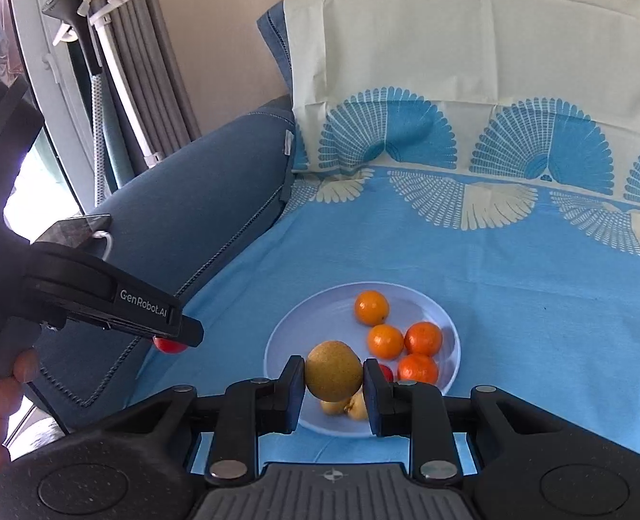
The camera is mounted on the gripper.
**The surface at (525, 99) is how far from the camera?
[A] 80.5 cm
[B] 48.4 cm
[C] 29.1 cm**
[B]

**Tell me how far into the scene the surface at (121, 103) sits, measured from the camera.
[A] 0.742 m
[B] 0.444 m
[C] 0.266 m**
[A]

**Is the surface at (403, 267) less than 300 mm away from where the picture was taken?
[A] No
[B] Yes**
[A]

